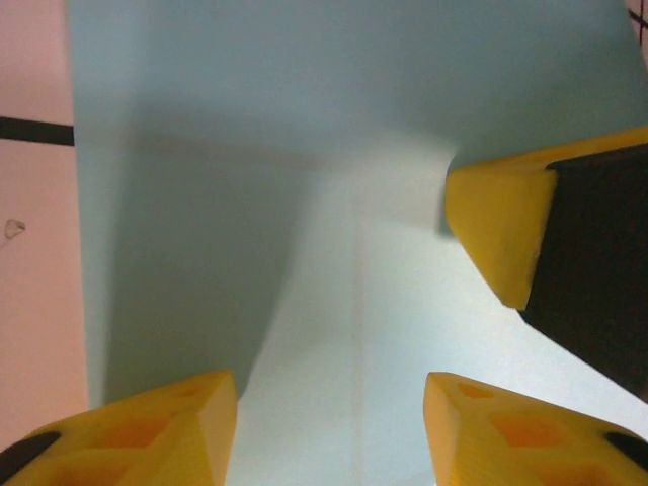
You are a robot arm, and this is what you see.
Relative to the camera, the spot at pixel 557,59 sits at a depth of 0.175m.
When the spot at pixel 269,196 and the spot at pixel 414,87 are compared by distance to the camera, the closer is the spot at pixel 269,196.
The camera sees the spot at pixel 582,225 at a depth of 0.077m.
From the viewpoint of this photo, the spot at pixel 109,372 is 0.082m away.
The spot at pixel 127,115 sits 0.082m from the camera.
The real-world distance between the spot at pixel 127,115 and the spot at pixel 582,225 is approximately 0.093m.
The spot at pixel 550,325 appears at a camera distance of 0.088m.
